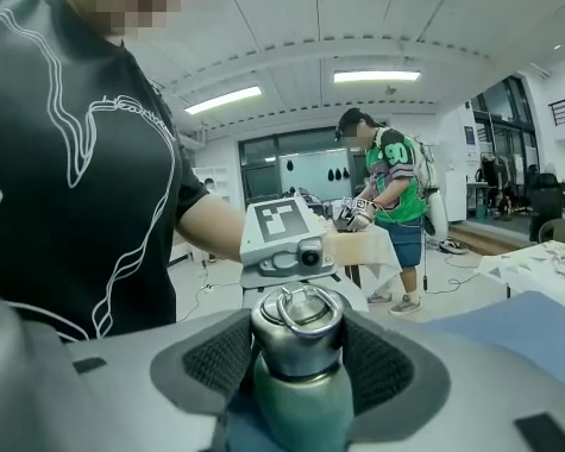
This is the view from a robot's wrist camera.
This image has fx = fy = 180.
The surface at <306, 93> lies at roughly 8.8 ft from the camera.
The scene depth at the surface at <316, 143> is 12.4 ft.
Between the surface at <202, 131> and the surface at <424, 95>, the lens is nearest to the surface at <424, 95>.
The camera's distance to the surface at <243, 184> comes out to 13.8 ft.
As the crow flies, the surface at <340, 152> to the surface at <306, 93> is 5.0 ft.
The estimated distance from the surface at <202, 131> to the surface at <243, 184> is 5.2 ft.
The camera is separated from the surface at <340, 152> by 12.1 ft.
